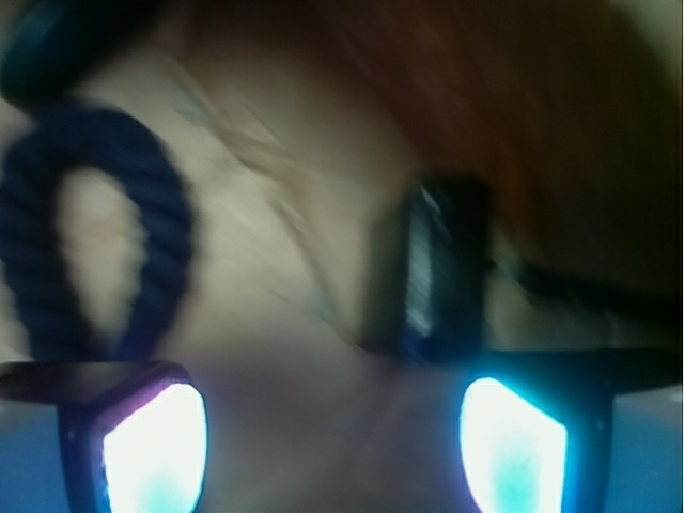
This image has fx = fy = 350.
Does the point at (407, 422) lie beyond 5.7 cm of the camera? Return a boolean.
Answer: True
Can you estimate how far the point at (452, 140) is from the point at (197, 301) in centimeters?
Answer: 10.9
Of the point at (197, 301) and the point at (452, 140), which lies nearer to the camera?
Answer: point at (197, 301)
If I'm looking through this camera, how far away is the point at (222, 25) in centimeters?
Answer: 11.4
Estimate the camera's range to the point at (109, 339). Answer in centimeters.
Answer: 10.4
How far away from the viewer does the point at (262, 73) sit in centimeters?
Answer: 11.7
